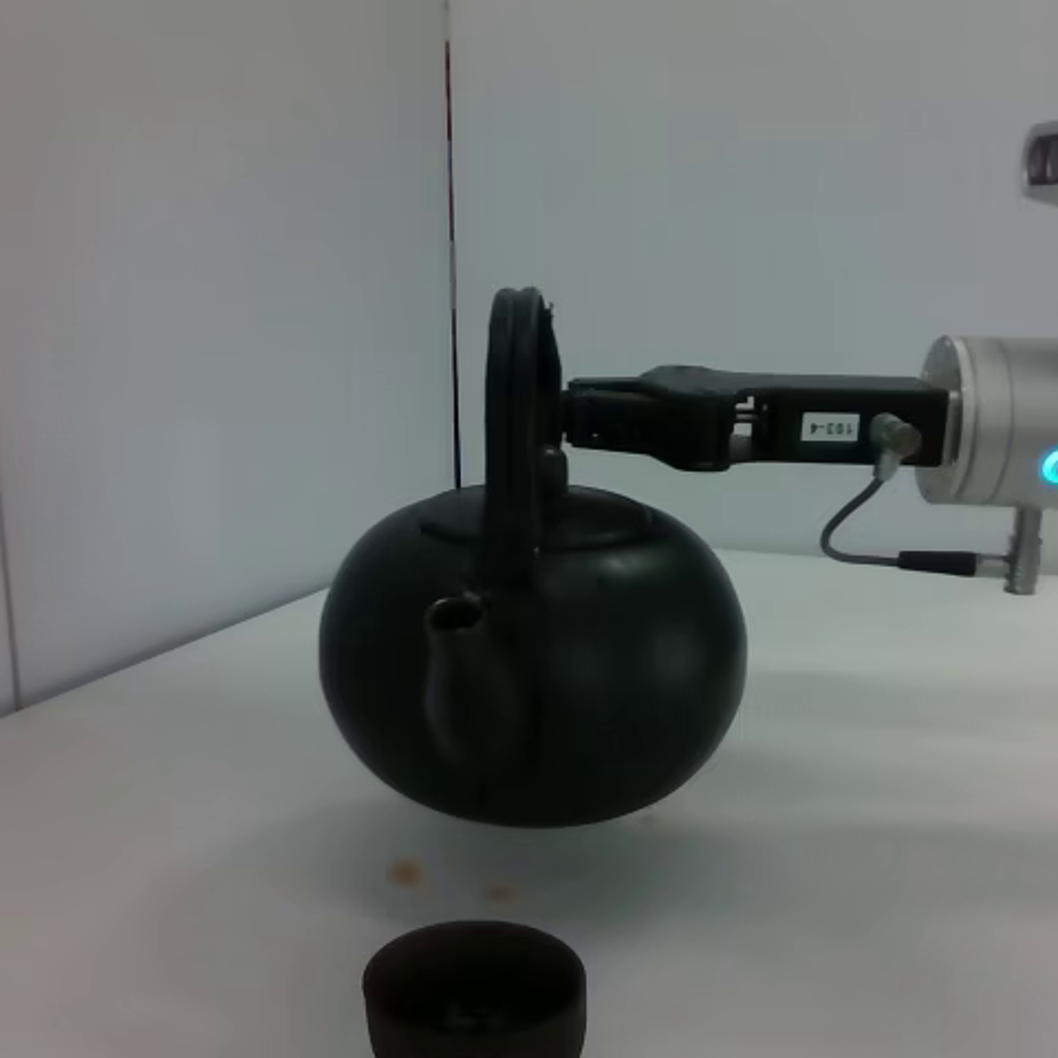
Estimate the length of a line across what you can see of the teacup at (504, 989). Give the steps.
Physical span: about 5.0 cm
Opposite edges: (362, 989), (585, 989)
Apparent span = 585 - 362 = 223 px
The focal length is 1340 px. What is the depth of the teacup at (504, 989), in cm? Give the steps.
Distance from the camera = focal length * physical span / apparent span = 1340 * 5.0 / 223 = 30.0 cm
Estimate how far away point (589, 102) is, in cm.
86.0
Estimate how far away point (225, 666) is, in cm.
66.8
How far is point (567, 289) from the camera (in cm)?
89.3
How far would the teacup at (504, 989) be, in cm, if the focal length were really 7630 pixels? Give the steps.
Distance from the camera = focal length * physical span / apparent span = 7630 * 5.0 / 223 = 171.1 cm
